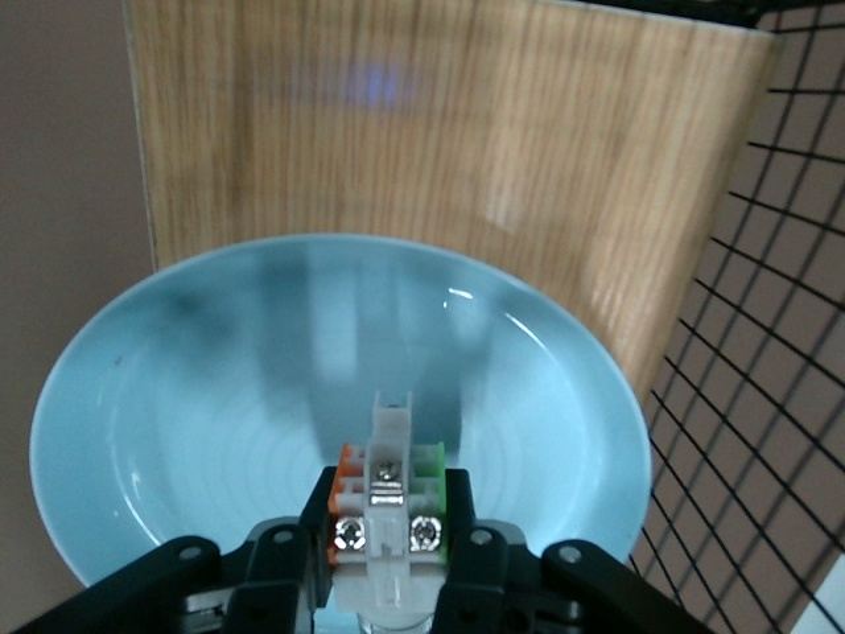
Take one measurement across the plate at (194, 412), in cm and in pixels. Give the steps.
Actual size ~ 16.0 cm
Edge pixels: (35, 416), (630, 389)
Size in pixels = sqrt((630 - 35)**2 + (416 - 389)**2) = 596 px
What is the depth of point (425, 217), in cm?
13.9
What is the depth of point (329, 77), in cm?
12.2
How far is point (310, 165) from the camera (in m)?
0.131
